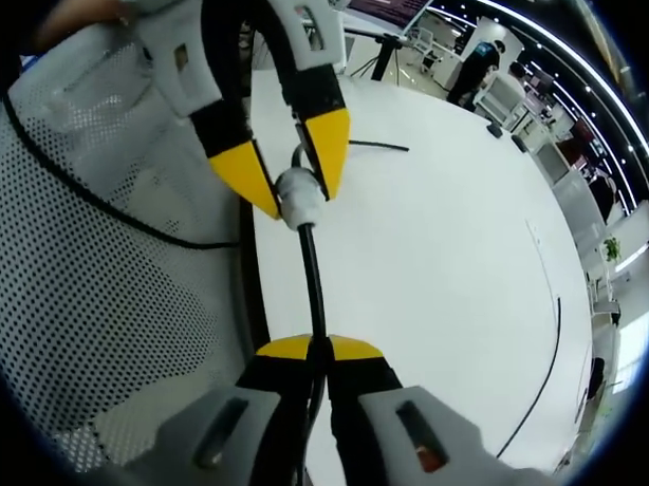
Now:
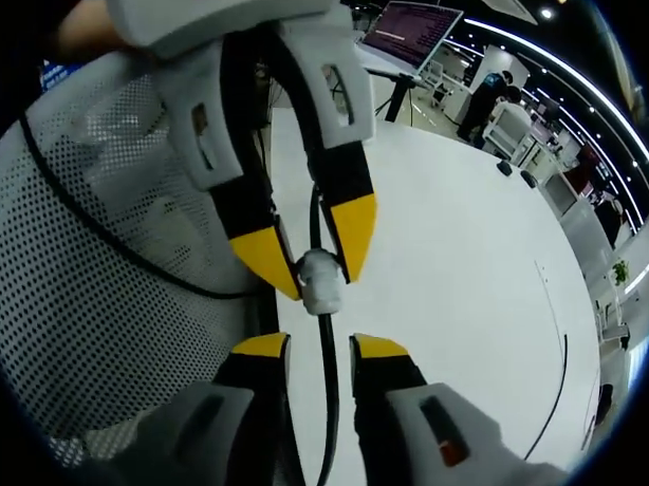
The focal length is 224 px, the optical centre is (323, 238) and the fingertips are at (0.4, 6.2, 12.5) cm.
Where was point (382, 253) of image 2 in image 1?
[364, 207]
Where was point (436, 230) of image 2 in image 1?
[422, 184]
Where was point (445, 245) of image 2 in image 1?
[432, 199]
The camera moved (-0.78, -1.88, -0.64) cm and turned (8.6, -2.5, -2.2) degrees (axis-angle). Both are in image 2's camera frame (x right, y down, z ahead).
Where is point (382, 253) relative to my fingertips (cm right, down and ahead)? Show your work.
Same point in image 1: (364, 207)
Lens distortion: too large to triangulate
Estimated depth ≈ 27.3 cm
Right of the camera ≈ 7.4 cm
Down from the camera ≈ 1.8 cm
From the fingertips = (right, down, depth) − fingertips = (7.4, 1.8, 27.3) − (0.4, 6.2, 12.5) = (7.0, -4.4, 14.8) cm
Would the fingertips close on that exact spot? no
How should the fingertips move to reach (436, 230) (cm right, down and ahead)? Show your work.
Same point in image 1: (422, 184)
Lens distortion: small
Corrected for the turn = (422, 184) rotated by (-8.6, 2.5, 2.2) degrees = (433, 222)
Disparity in y = 222 − 230 = -8 px, too small to triangulate
Estimated depth ≈ 31.8 cm
Right of the camera ≈ 17.6 cm
Down from the camera ≈ -1.2 cm
From the fingertips = (right, down, depth) − fingertips = (17.6, -1.2, 31.8) − (0.4, 6.2, 12.5) = (17.2, -7.4, 19.3) cm
Would the fingertips close on that exact spot? no
